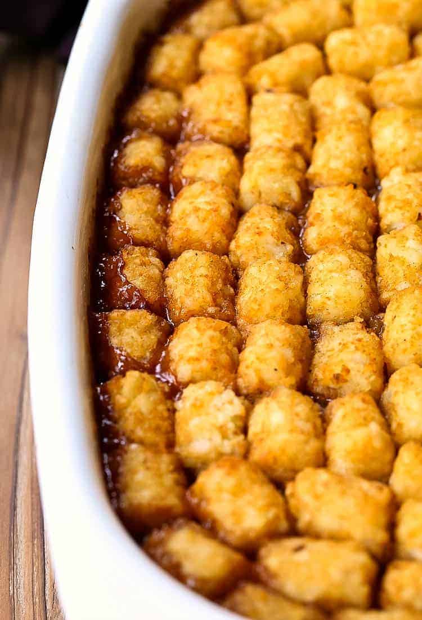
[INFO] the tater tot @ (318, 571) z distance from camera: 32 centimeters
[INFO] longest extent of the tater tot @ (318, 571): 3 centimeters
